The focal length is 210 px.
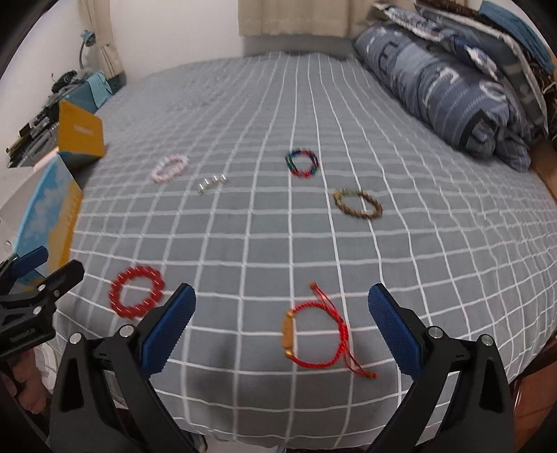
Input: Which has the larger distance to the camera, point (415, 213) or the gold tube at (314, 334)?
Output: point (415, 213)
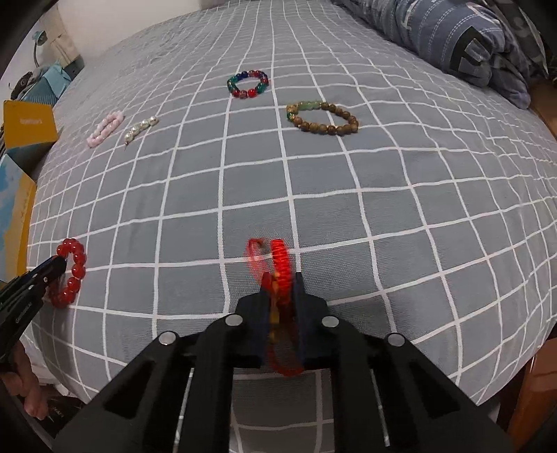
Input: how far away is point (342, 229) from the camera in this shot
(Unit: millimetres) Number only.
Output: 134
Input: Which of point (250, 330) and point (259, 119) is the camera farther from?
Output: point (259, 119)
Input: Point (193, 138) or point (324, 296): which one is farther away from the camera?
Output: point (193, 138)
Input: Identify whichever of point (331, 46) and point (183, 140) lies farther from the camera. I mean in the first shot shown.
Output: point (331, 46)
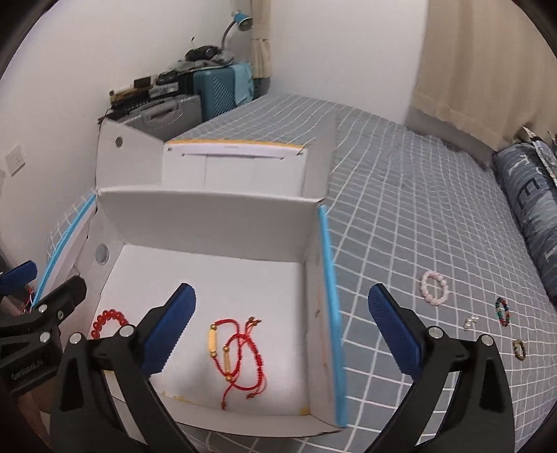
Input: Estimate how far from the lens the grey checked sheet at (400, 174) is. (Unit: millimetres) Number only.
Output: 637
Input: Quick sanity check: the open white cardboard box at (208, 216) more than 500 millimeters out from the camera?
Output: no
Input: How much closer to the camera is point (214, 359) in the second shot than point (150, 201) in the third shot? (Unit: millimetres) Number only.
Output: 192
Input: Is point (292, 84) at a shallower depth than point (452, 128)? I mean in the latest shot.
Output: no
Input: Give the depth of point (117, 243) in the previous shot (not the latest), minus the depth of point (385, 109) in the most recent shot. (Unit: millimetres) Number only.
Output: -811
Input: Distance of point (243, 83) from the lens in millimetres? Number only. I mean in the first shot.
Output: 684
